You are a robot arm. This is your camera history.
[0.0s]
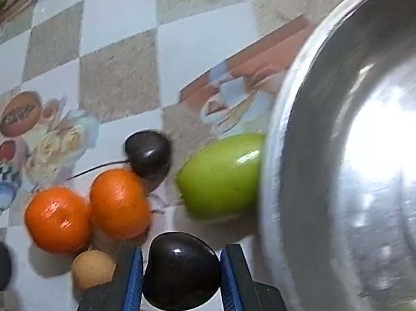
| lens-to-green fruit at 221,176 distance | 6.2 in. |
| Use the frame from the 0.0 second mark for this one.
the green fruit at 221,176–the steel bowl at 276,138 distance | 1.1 in. |
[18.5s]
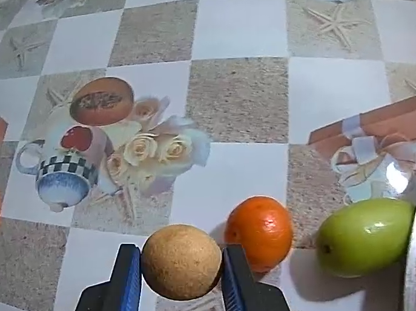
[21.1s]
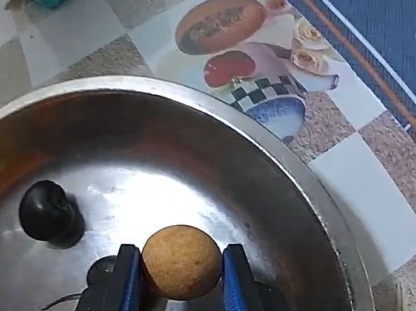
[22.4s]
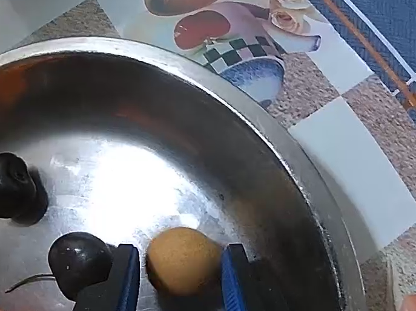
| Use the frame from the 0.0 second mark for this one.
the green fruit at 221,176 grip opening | 1.5 in. |
